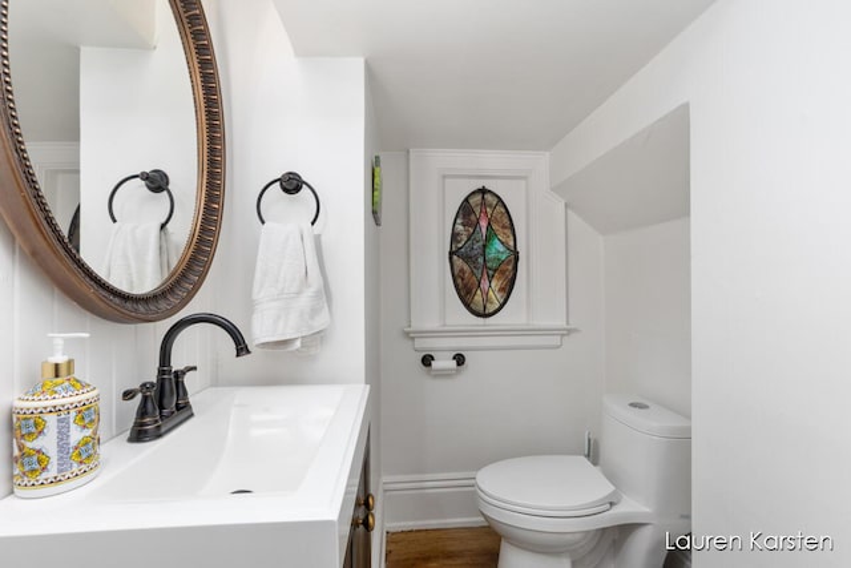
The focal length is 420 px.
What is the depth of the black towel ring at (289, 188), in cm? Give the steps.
Opposite edges: (255, 202), (320, 202)
True span ≈ 19.3 cm
Apparent span = 320 - 255 = 65 px
Distance = focal length * true span / apparent span = 420 * 19.3 / 65 = 124.7 cm
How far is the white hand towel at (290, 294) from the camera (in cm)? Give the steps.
Opposite edges: (291, 223), (290, 350)
True span ≈ 35.0 cm
Apparent span = sqrt((291 - 290)^2 + (350 - 223)^2) = 127 px
Distance = focal length * true span / apparent span = 420 * 35.0 / 127 = 115.7 cm
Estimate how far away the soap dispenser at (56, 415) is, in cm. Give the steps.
Opposite edges: (54, 333), (54, 495)
True span ≈ 21.7 cm
Apparent span = 495 - 333 = 162 px
Distance = focal length * true span / apparent span = 420 * 21.7 / 162 = 56.3 cm
